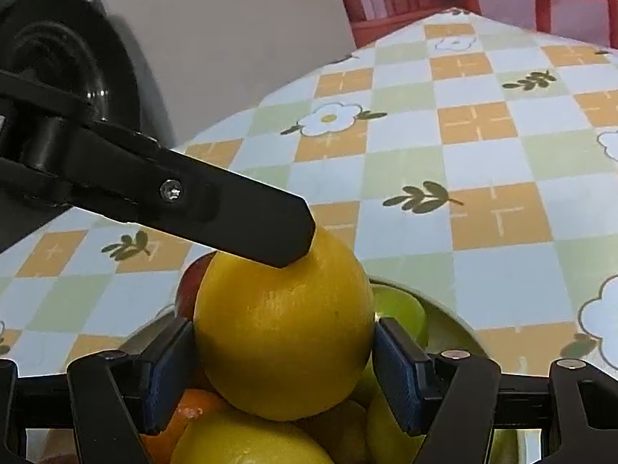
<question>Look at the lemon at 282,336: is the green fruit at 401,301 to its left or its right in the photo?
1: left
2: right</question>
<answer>2: right</answer>
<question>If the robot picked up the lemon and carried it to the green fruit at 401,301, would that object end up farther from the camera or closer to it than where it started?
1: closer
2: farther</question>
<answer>2: farther</answer>
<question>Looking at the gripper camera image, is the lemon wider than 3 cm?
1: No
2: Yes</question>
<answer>2: Yes</answer>
